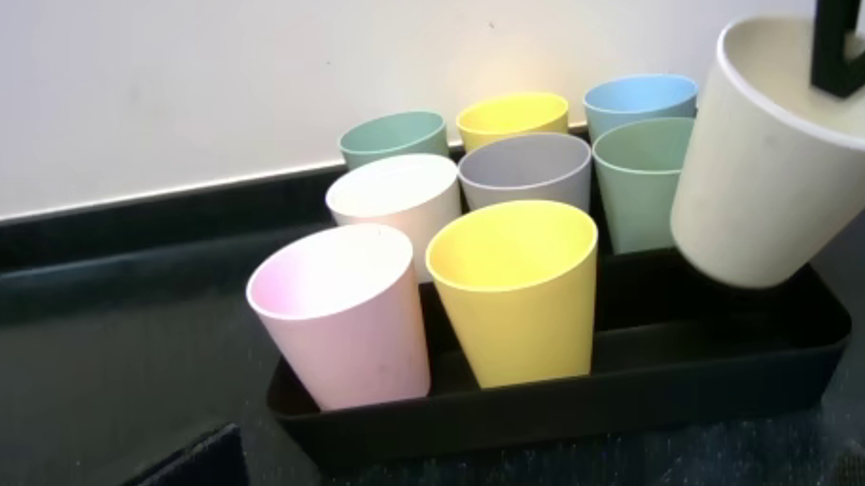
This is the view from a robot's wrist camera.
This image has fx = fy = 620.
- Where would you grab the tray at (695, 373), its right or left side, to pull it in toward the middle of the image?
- Left.
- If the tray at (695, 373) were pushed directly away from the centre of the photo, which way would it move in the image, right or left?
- Right.
